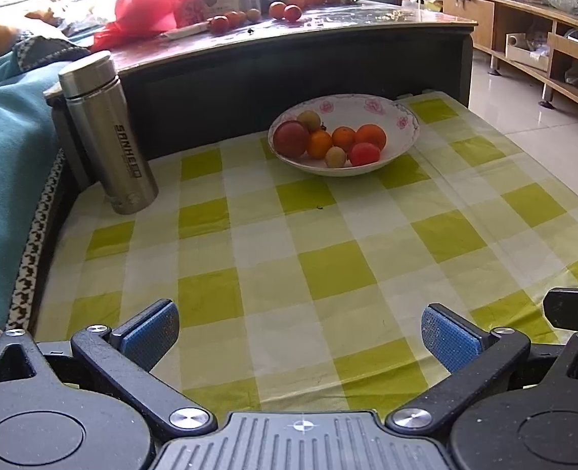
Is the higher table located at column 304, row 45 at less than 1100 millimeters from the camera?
Yes.
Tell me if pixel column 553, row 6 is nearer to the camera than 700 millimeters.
No.
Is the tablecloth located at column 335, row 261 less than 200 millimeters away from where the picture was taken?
No.
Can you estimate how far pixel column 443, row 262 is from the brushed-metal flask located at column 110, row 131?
I get 356 millimeters.
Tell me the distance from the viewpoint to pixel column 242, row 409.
That's 239 millimeters.
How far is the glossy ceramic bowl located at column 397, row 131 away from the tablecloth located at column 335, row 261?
It's about 216 millimeters.
